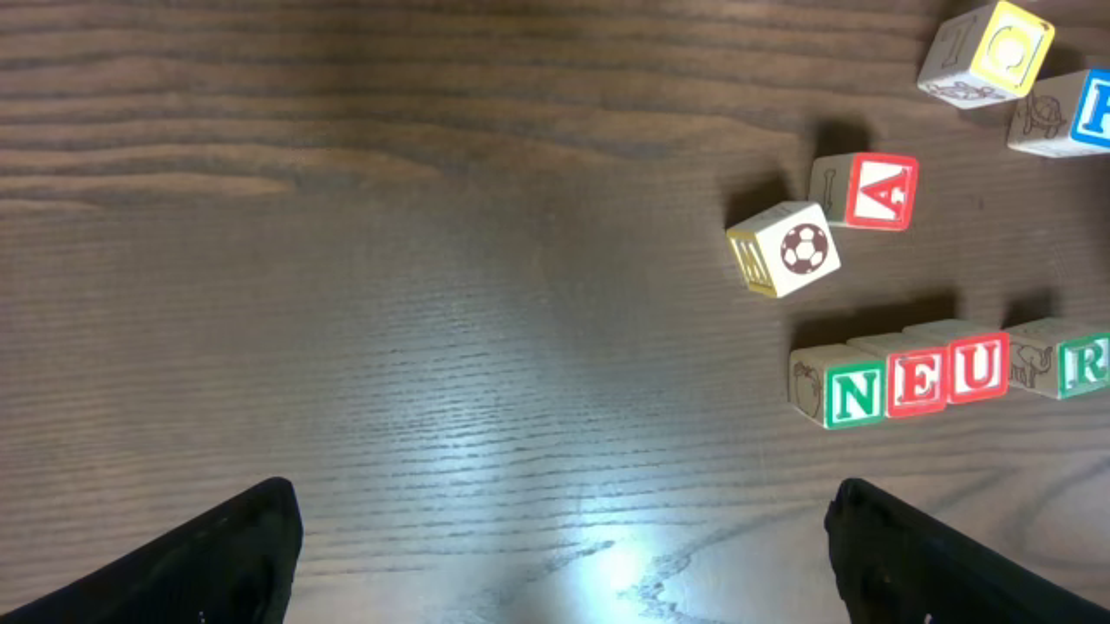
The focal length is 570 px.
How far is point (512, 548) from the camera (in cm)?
27.3
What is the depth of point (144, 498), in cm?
24.6
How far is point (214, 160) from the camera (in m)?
0.225
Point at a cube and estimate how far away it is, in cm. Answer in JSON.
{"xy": [989, 51], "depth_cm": 22.7}
